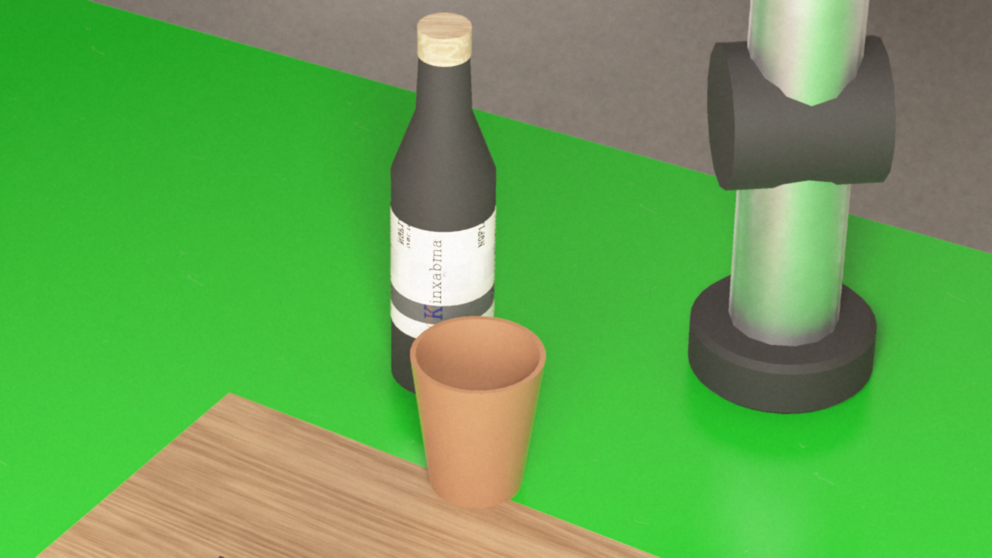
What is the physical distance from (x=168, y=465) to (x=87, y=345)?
13.2 centimetres

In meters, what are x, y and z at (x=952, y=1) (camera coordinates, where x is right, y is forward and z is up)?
(0.539, 3.830, 0.327)

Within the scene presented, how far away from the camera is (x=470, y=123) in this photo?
1810 mm

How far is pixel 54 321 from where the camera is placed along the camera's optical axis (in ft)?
6.389

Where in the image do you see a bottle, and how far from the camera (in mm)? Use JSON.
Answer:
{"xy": [441, 197], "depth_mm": 1812}

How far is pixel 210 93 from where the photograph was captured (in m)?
2.175

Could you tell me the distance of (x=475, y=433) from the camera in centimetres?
176.4

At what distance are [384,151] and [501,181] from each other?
0.084 m

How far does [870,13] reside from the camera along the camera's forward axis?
3.804 meters

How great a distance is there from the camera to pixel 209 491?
5.938 ft

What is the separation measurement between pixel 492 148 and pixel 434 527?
1.324 feet

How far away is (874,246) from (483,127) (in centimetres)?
28.1

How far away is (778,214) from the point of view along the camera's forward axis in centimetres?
182.9

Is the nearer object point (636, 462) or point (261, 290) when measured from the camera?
point (636, 462)

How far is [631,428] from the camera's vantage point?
6.126 ft

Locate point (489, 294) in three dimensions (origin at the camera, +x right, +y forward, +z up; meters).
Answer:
(-0.004, 1.868, -0.009)

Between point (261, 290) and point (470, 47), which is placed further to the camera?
point (261, 290)
